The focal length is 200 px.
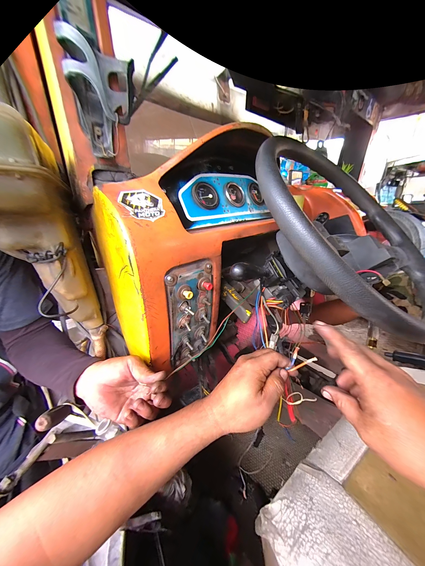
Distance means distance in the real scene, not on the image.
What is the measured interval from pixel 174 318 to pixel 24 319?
0.955ft

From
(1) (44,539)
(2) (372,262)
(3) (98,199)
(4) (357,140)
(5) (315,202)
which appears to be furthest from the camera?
(4) (357,140)

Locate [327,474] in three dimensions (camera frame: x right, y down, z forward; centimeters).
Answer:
(16.9, 28.0, 29.2)

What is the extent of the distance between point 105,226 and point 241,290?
311 mm

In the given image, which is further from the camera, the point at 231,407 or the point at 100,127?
the point at 100,127

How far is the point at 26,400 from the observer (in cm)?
46.9

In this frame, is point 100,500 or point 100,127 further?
point 100,127

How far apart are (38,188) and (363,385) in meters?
0.408

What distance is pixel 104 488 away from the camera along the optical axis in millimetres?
215

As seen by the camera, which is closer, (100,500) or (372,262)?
(100,500)

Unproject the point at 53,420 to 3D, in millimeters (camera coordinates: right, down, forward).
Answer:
(-250, 216, 315)

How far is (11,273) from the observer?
36.1cm

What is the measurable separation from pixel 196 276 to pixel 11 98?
39.1 cm

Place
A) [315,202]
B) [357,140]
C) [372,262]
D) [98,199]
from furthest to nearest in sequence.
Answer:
[357,140], [315,202], [372,262], [98,199]

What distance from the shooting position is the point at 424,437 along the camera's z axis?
0.172 metres

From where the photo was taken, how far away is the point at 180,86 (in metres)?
0.730

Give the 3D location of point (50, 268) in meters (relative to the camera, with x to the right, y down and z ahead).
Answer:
(-0.217, -0.019, 0.268)

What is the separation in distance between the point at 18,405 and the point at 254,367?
55.0 cm

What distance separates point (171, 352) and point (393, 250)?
0.449 meters

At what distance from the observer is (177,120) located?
3.292 feet

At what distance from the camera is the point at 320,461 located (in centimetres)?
31.5

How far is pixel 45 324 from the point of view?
40.5 centimetres

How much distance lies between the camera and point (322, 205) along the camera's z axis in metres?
0.548
